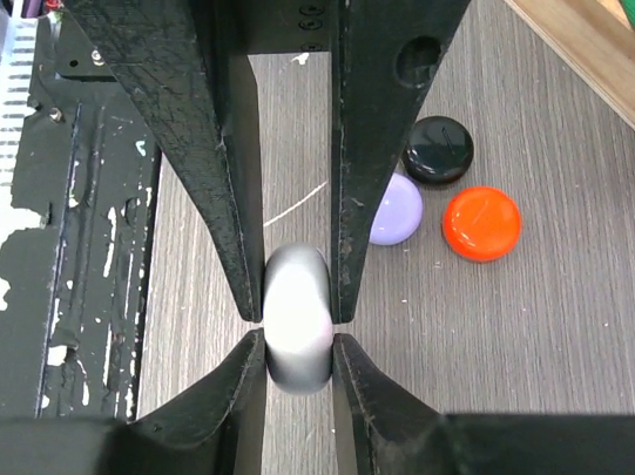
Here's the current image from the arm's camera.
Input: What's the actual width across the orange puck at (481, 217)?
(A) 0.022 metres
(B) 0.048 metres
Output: (B)
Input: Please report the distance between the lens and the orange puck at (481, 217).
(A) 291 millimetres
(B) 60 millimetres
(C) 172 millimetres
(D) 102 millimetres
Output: (A)
